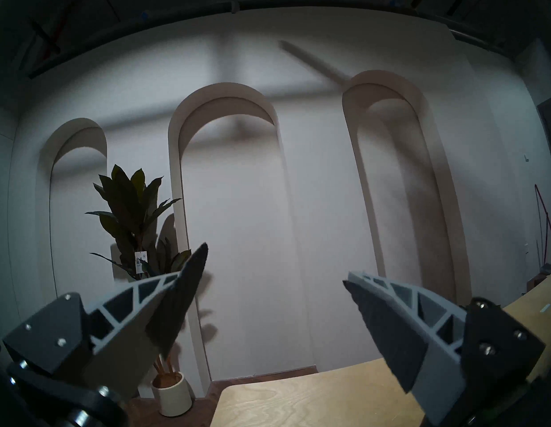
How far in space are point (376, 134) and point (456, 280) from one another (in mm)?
1389

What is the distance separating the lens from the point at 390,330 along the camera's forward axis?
73mm

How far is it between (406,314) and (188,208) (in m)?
1.692

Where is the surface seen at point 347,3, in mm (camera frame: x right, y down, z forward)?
(697, -2016, 1693)

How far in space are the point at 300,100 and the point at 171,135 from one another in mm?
988

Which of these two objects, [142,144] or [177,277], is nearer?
[177,277]

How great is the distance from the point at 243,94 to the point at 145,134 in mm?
808

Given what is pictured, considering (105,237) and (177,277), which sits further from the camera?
(105,237)

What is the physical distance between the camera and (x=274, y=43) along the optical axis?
1.602m

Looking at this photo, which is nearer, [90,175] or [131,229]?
[131,229]

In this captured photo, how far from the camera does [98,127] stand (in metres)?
1.630

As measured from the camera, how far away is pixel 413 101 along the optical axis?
1.744 m

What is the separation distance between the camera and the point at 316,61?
5.236 feet

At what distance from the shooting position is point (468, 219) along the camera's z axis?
149.5 centimetres

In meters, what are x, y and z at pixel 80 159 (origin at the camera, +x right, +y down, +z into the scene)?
(-1.685, -0.469, 1.594)

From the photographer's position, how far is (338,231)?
1441 mm

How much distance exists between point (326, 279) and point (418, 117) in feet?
5.391

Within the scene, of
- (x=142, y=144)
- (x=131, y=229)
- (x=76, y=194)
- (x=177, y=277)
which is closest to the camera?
(x=177, y=277)

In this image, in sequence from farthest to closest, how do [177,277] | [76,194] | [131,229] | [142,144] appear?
[76,194]
[142,144]
[131,229]
[177,277]

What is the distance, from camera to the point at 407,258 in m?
1.625

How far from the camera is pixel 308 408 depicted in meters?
0.278

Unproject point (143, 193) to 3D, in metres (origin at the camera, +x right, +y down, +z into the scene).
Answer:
(-0.748, -0.116, 1.171)

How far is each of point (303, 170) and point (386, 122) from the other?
3.117 ft
